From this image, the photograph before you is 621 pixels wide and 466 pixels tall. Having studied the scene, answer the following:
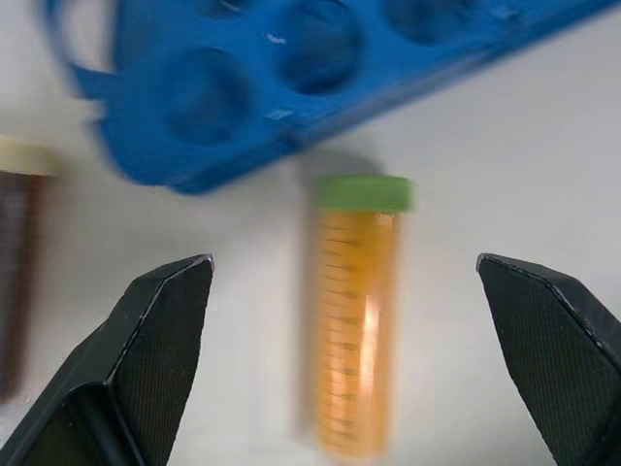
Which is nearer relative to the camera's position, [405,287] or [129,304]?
[129,304]

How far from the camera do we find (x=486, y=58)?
14.0 cm

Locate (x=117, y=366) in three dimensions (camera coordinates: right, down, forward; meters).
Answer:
(-0.029, 0.020, 0.058)

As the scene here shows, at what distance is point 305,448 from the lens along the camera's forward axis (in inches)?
6.27

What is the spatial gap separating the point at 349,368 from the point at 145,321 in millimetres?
93

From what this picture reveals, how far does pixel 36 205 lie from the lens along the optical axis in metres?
0.15

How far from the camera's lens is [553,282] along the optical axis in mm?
73

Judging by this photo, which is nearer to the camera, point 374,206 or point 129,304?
point 129,304

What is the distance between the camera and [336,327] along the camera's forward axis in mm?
142

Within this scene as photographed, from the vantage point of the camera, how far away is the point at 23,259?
151 millimetres

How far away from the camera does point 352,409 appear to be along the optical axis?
0.14 meters

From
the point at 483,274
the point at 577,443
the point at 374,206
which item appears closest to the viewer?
the point at 577,443

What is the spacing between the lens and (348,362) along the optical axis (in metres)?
0.14

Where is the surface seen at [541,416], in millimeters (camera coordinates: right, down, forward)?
(46, 36, 75)

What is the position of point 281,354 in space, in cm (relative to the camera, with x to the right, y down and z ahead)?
(-1.2, 5.0, 15.9)

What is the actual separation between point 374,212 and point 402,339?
0.06m

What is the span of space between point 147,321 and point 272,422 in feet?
0.38

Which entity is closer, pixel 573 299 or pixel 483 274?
pixel 573 299

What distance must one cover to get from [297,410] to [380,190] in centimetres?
9.7

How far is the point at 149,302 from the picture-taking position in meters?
0.07

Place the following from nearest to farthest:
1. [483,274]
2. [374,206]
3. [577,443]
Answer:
[577,443], [483,274], [374,206]

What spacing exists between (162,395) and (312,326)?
94 mm

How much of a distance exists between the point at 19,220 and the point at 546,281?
174mm
